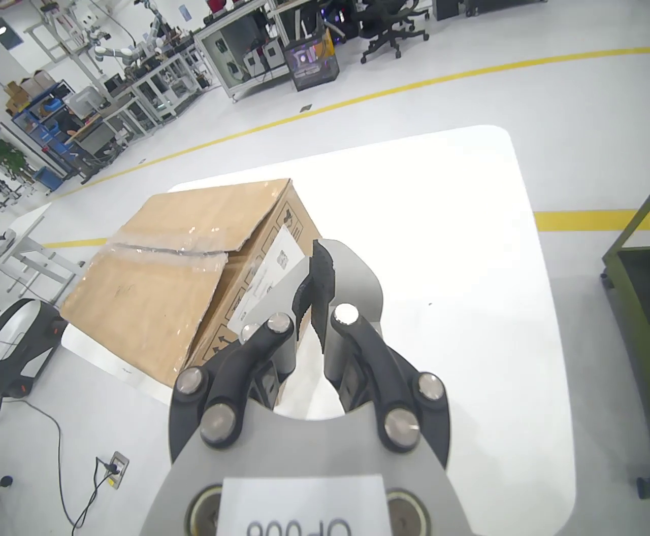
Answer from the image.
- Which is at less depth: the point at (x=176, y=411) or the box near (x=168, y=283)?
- The point at (x=176, y=411), by the look of it.
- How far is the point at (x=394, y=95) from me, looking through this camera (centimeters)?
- Its depth is about 186.7 centimeters.
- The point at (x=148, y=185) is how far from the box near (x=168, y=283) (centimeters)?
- About 319.1 centimeters.
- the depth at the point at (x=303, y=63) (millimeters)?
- Depth: 2467 millimeters.
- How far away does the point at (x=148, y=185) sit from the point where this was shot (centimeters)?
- Roughly 275.4 centimeters.
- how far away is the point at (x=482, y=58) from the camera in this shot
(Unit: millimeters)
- Estimated at 1742 millimeters.
